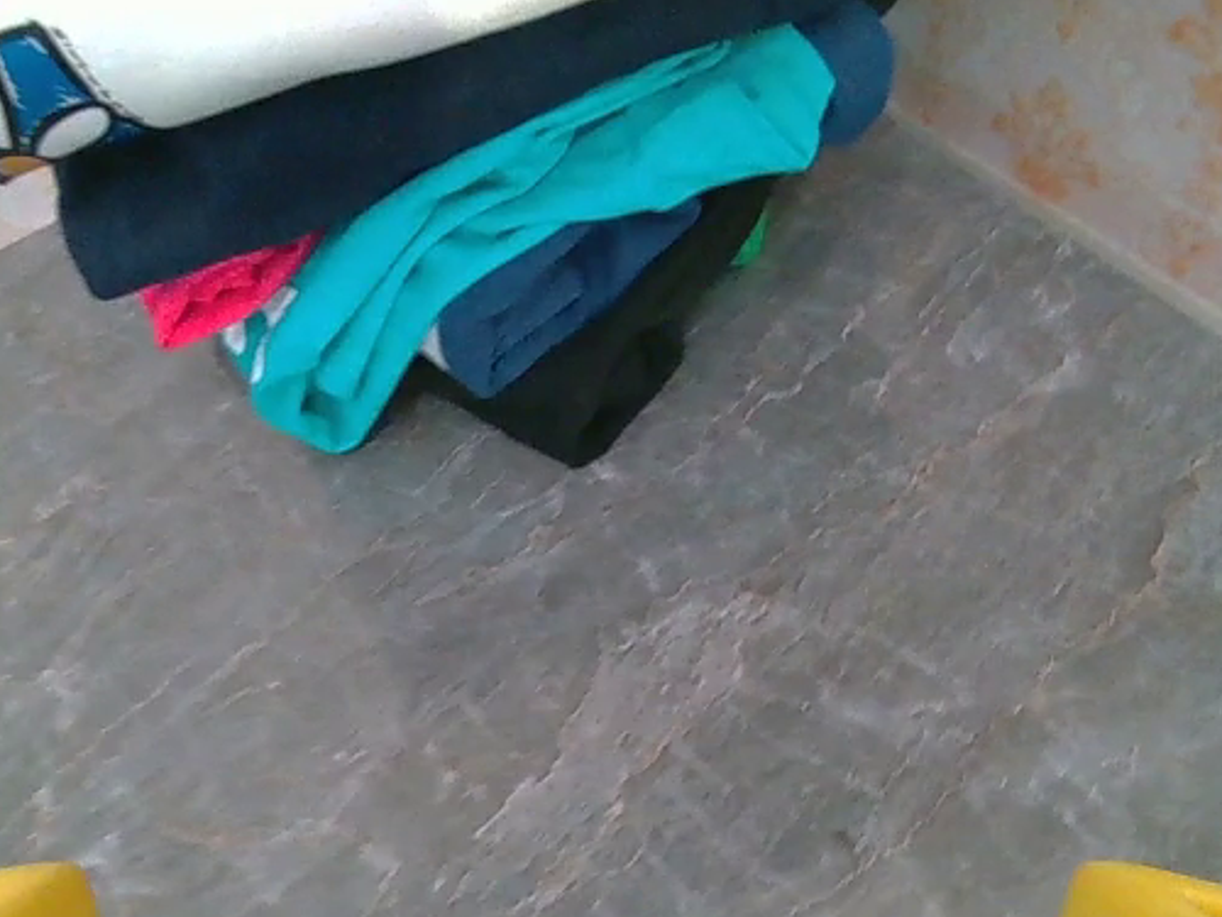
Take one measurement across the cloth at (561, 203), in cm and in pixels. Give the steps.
True span ≈ 19.2 cm
Edges: (253, 395), (812, 48)
Span in pixels = √((812 − 253)² + (395 − 48)²) = 658 px
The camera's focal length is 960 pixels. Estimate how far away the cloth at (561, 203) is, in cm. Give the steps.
Depth = focal length × true span / span in pixels = 960 × 19.2 / 658 = 28.0 cm
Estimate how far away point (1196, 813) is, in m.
0.201
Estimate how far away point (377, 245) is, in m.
0.267
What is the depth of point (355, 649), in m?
0.282
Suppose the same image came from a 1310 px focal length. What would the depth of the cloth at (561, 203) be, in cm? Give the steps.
Depth = focal length × true span / span in pixels = 1310 × 19.2 / 658 = 38.2 cm
